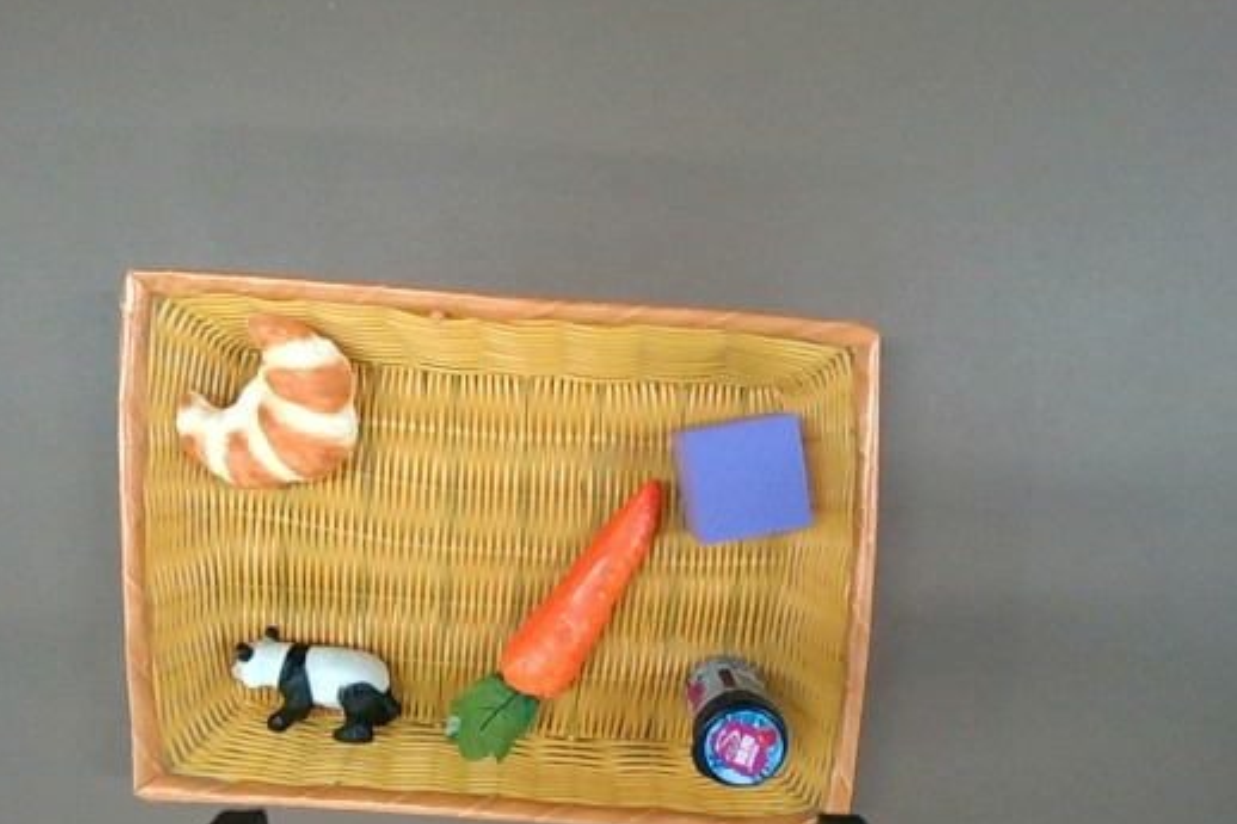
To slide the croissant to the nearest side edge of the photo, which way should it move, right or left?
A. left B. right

A

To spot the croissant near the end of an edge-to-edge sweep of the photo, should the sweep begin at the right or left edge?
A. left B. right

B

